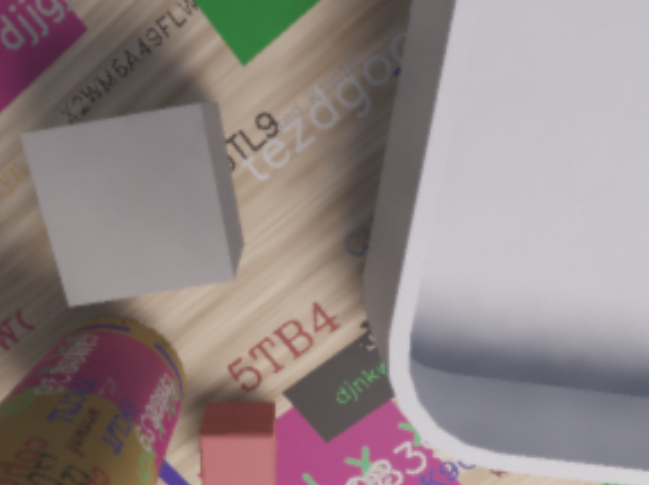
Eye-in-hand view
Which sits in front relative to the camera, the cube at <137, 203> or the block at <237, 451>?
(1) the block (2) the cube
2
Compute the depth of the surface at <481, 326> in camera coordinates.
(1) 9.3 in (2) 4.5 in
1
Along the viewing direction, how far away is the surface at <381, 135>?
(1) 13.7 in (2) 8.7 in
2
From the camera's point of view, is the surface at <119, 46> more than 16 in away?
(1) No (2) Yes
1
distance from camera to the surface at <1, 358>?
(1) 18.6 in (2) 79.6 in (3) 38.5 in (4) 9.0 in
4
